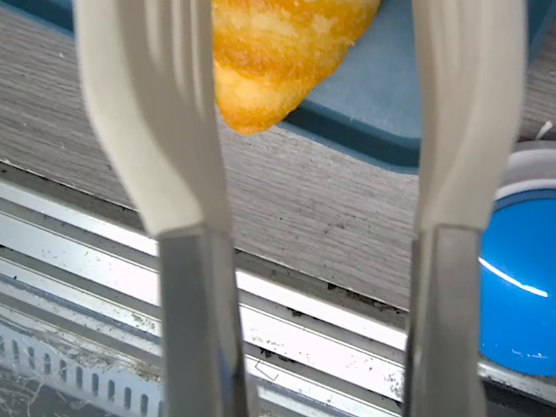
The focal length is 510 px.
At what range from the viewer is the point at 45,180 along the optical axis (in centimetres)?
28.1

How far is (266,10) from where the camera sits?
5.52 inches

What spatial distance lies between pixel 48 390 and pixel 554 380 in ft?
0.96

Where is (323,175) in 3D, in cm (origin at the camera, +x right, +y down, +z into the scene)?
(2.1, -1.4, 22.1)

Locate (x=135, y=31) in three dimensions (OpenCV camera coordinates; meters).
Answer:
(-0.018, -0.021, 0.065)

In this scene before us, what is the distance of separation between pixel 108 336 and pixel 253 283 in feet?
0.33

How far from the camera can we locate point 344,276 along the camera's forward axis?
24.0 centimetres

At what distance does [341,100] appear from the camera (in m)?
0.20

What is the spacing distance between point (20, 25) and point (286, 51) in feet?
0.52

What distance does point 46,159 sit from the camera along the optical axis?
0.889ft

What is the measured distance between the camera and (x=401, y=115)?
19.4 centimetres

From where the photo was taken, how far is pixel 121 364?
30.9 centimetres

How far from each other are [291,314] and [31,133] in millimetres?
156

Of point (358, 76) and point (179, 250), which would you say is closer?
point (179, 250)

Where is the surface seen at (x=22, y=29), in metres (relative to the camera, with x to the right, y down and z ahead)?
(-0.116, -0.078, 0.242)

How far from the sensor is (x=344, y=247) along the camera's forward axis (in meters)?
0.23

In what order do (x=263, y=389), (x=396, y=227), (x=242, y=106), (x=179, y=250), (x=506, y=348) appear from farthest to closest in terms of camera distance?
(x=263, y=389) > (x=396, y=227) > (x=506, y=348) > (x=242, y=106) > (x=179, y=250)

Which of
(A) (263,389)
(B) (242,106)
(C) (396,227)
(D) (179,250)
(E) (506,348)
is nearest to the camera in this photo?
(D) (179,250)

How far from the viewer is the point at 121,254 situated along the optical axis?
0.925ft

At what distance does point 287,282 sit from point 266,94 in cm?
12.0

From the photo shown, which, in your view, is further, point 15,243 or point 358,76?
point 15,243

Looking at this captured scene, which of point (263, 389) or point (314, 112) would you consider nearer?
point (314, 112)

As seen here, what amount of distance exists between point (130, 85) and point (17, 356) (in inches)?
12.74
